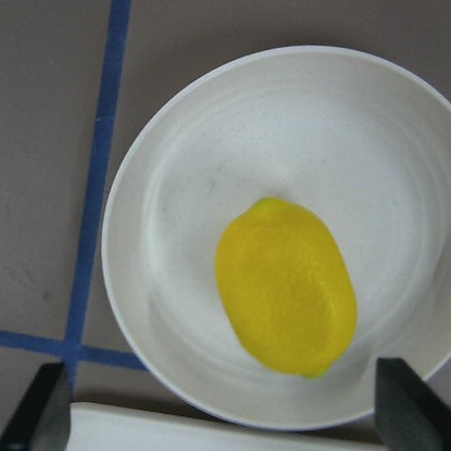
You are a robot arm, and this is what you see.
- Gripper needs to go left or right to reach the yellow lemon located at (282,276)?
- Right
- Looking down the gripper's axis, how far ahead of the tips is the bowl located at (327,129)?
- Approximately 112 millimetres
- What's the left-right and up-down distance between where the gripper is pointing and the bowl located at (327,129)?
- Right: 64 millimetres / up: 77 millimetres
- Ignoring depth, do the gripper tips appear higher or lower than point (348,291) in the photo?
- Lower
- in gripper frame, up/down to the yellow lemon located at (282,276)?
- Up: 13 millimetres
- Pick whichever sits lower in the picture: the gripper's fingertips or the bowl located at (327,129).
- The gripper's fingertips
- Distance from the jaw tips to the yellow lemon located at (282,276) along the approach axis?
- Approximately 62 millimetres
